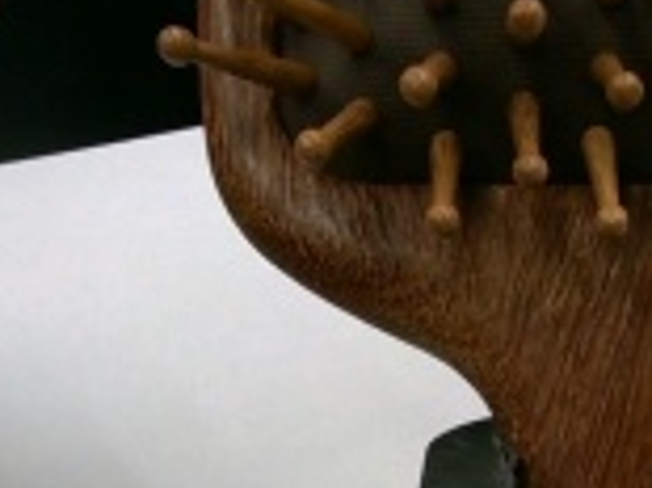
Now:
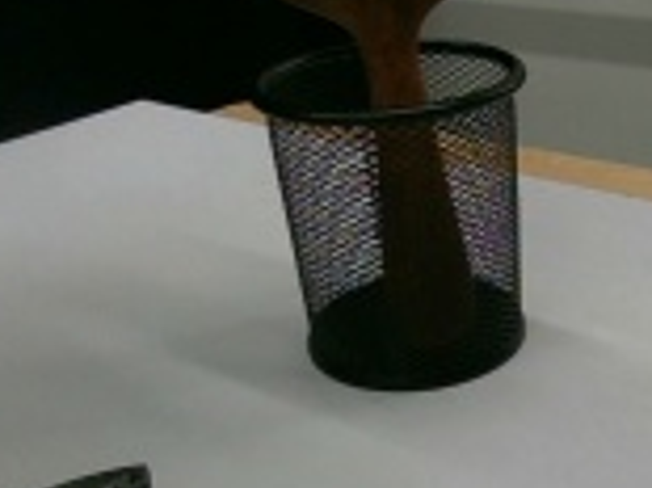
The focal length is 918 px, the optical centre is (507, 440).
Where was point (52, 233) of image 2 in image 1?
hidden
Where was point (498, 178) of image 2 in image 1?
out of view
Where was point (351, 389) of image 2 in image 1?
out of view
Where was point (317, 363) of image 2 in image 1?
out of view
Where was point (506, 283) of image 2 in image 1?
out of view
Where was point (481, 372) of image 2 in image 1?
out of view
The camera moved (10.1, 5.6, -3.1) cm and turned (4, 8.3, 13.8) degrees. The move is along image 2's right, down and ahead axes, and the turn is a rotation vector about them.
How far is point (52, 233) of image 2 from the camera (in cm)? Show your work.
In image 1: hidden, so can't triangulate
Depth ≈ 46.2 cm
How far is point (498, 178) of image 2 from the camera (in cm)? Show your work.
In image 1: out of view, so can't triangulate
Depth ≈ 29.9 cm
